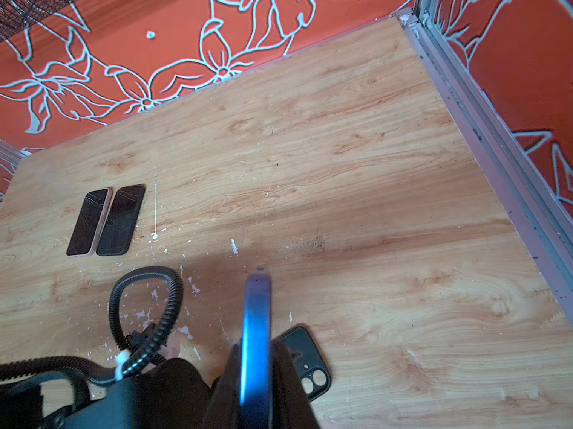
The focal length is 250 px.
The distance from the black-rimmed phone at <120, 221> to the pink-rimmed phone at <89, 223> is 0.088m.
The black-rimmed phone at <120, 221> appears at a camera distance of 0.492m.
Between the pink-rimmed phone at <89, 223> and the point at <393, 323>, the object deeper in the scene is the pink-rimmed phone at <89, 223>.
